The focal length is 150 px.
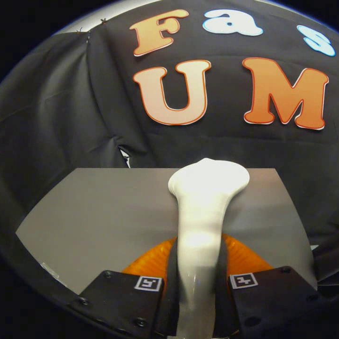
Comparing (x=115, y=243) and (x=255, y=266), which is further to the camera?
(x=115, y=243)

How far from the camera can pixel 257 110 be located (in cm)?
44.9

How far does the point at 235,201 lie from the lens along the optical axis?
199 mm

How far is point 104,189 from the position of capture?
11.17 inches

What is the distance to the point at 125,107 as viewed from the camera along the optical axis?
71.9 centimetres

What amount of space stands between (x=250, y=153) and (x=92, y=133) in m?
0.78

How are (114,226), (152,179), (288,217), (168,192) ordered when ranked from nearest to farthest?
(288,217) < (114,226) < (168,192) < (152,179)

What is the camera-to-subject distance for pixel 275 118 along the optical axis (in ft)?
1.42

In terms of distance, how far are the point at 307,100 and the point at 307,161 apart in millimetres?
293

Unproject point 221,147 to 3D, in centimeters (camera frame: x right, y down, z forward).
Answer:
(20.9, -10.5, 60.4)

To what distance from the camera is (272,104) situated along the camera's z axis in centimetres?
41.1

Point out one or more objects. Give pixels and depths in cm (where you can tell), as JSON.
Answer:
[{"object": "white steamer", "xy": [203, 212]}, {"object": "grey table", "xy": [95, 212], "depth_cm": 22.7}]

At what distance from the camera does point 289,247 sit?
0.374 feet

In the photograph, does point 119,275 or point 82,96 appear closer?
point 119,275

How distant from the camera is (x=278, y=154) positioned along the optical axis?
0.50 m

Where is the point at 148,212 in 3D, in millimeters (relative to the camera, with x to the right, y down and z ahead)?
(-32, 70, 214)

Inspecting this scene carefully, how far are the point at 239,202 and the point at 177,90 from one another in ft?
1.85

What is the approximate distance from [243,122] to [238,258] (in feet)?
1.80
